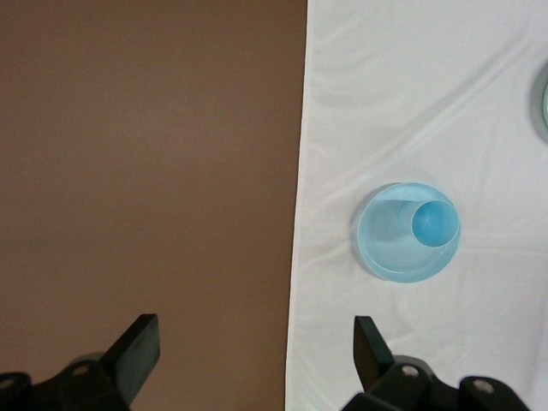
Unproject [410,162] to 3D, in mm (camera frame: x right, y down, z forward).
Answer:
(239, -84, 590)

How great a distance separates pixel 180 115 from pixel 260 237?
0.856 ft

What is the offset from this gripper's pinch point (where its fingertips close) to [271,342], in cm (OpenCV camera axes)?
(0.1, 19.5, 47.7)

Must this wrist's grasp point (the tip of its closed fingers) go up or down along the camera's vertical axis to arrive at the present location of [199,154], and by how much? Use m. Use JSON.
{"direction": "up", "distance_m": 0.160}

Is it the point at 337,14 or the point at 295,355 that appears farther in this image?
the point at 295,355

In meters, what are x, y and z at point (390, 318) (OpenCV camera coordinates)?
(0.218, 0.208, 0.632)

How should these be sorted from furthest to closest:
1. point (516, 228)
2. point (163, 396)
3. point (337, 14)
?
point (163, 396), point (516, 228), point (337, 14)

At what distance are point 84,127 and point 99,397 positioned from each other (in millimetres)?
614

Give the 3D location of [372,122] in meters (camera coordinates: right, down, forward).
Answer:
(0.167, -0.153, 0.581)

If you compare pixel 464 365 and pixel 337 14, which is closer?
pixel 337 14

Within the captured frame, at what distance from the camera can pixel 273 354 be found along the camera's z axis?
645mm

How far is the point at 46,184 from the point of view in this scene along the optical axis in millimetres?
601

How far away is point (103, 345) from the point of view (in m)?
0.644

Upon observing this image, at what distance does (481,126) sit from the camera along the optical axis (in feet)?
1.901

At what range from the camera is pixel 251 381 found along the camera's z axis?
65.3 cm

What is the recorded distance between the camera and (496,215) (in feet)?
1.977

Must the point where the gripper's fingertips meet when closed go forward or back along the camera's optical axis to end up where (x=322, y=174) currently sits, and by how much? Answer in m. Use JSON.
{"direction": "forward", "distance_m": 0.430}

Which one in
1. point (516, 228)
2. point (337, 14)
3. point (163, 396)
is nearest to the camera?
point (337, 14)

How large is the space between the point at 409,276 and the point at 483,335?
193 millimetres

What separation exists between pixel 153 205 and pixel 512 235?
663 mm

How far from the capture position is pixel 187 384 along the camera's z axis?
2.150 feet

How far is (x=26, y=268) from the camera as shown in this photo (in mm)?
623

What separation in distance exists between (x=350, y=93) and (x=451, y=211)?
0.262m

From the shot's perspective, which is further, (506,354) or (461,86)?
(506,354)

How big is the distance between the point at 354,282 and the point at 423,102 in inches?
13.58

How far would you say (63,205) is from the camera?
1.990 feet

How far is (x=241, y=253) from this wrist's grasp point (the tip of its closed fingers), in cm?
45.7
